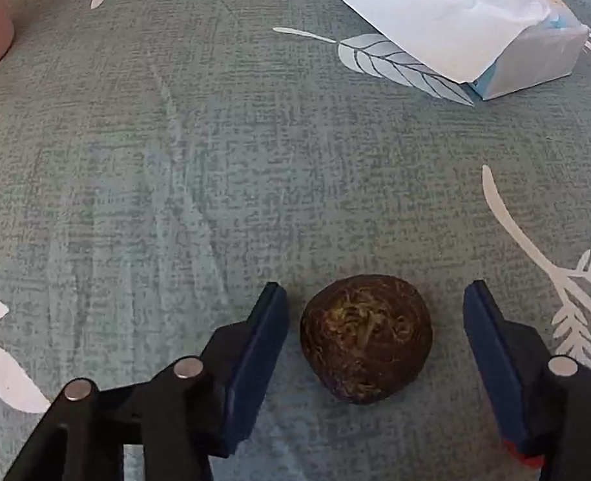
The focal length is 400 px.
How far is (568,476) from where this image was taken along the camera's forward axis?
1.74 inches

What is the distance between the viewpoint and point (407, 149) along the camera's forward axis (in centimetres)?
15.9

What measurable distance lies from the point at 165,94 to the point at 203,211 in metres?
0.07

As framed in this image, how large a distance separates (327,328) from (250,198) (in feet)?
0.20

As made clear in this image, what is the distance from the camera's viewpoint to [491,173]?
156 millimetres

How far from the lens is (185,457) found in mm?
61

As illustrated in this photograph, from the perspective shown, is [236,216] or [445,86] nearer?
[236,216]

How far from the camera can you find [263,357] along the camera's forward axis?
0.10 meters

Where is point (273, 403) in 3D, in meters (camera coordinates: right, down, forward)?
(-0.009, 0.051, 0.118)

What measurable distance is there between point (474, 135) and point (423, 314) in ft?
0.32

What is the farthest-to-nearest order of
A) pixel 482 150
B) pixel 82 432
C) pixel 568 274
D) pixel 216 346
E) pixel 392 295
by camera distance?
pixel 482 150 > pixel 568 274 > pixel 392 295 > pixel 216 346 > pixel 82 432

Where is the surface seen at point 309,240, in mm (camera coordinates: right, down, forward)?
(5, 0, 141)

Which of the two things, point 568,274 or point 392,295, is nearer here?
point 392,295

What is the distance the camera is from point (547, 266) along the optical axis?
5.44 inches

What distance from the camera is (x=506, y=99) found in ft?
0.59

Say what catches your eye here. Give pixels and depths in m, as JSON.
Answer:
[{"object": "dark brown round fruit", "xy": [367, 338], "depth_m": 0.107}, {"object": "grey-green leaf-print tablecloth", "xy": [186, 149], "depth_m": 0.155}]

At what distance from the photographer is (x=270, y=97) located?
16.9 centimetres

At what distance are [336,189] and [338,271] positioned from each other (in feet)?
0.11
